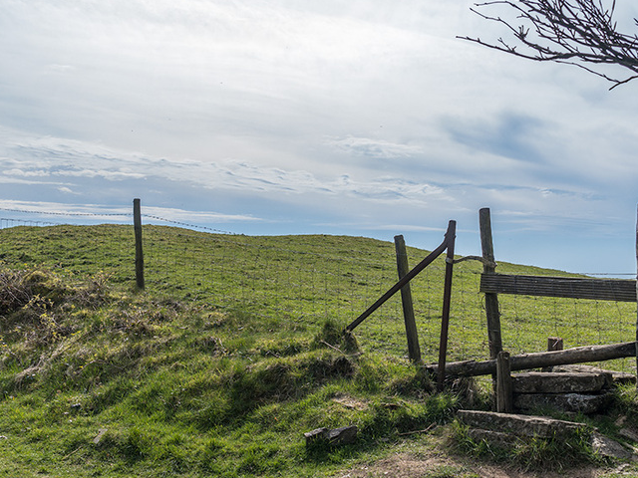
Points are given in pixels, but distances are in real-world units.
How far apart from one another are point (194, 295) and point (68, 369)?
4.66m

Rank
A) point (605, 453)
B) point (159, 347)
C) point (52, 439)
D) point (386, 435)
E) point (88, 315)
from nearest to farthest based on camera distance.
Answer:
point (605, 453), point (386, 435), point (52, 439), point (159, 347), point (88, 315)

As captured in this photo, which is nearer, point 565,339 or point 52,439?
point 52,439

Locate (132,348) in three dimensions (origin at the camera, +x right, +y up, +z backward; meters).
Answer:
(-3.64, -2.16, -12.06)

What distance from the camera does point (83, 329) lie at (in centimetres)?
1351

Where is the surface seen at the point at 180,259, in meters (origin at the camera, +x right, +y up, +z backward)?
(-5.14, -0.79, -23.06)

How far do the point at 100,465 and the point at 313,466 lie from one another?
322 centimetres

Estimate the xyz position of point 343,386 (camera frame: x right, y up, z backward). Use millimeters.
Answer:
(385, -2290, -9127)

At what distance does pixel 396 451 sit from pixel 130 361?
6.22 m

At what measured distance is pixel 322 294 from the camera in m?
17.7

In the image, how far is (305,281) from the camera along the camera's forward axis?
790 inches

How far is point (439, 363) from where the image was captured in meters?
8.82

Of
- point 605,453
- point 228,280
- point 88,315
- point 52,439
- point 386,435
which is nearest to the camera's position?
point 605,453

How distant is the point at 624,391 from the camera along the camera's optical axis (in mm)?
7630

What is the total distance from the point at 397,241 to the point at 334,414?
3.34m

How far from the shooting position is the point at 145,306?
14.5 m

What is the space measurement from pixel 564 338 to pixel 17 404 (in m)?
11.7

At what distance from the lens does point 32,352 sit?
1305 cm

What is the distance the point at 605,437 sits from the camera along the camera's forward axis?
6548mm

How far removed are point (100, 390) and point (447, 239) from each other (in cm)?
673

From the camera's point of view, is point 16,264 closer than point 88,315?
No

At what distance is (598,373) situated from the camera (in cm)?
770

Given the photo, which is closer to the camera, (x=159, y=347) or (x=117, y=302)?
(x=159, y=347)
